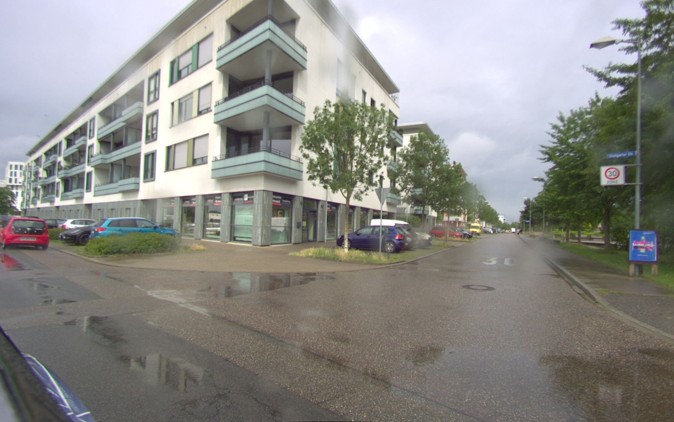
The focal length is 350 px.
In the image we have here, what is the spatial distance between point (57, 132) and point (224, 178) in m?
67.3

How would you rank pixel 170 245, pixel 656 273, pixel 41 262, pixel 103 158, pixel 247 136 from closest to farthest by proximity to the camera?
pixel 656 273, pixel 41 262, pixel 170 245, pixel 247 136, pixel 103 158

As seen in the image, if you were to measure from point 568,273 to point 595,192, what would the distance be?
16840 mm

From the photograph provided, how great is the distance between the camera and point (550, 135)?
2589 centimetres

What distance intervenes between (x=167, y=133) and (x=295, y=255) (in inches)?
782

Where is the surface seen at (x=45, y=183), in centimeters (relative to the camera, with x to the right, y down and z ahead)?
(-5859, -517, 7173)

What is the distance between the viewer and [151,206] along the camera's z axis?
33.6 meters

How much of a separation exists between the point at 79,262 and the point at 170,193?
16.1 metres

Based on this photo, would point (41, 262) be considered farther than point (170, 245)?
No

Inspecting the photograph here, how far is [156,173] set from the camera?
100 ft

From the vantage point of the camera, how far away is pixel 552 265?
15.4m

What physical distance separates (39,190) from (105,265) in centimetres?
8658

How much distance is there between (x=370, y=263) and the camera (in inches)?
546

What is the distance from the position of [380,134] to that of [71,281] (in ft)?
36.6

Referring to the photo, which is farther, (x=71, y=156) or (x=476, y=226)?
(x=476, y=226)

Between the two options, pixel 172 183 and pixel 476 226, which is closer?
pixel 172 183

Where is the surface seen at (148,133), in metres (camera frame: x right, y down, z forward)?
(-17.09, -6.93, 32.64)

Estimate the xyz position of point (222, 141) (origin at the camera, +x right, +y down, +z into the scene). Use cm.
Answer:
(-724, -442, 2325)

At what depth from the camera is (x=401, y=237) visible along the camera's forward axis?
1909 cm

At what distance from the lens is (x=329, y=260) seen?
14.7m

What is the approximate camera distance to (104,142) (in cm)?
4565

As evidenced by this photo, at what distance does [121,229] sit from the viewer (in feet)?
55.8

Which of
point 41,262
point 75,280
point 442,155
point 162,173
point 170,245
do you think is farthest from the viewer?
point 162,173
